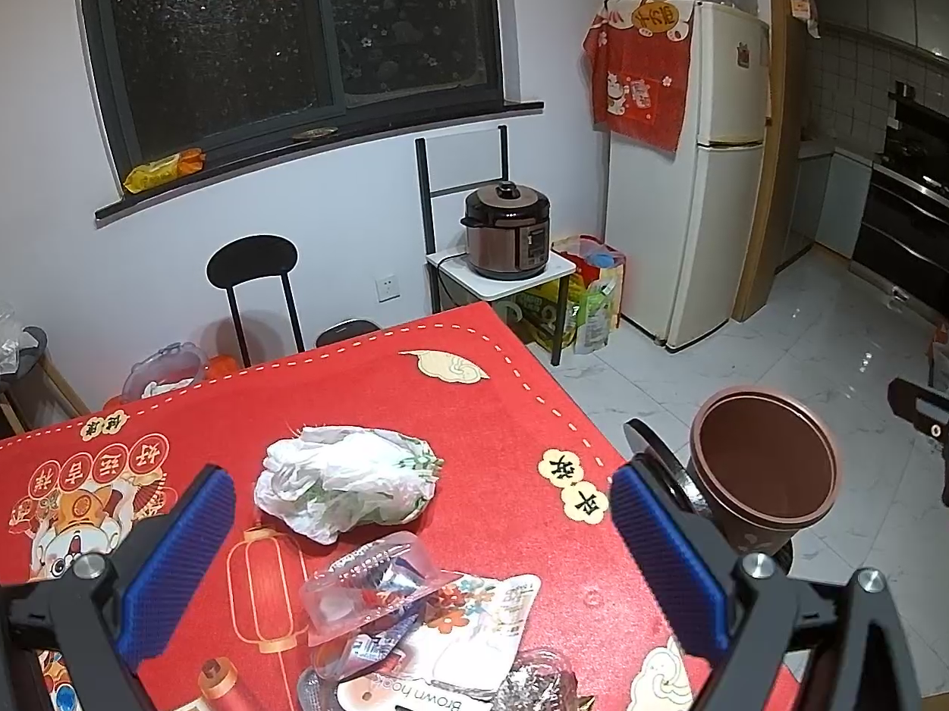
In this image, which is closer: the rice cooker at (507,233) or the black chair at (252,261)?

The black chair.

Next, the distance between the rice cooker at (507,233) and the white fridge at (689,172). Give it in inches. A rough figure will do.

28 in.

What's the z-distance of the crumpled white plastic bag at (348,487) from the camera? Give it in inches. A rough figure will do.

16 in.

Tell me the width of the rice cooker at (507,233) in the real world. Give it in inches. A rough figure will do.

10 in.

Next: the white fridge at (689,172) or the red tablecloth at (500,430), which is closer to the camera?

The red tablecloth.

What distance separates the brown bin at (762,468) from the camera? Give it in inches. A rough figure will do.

24 in.

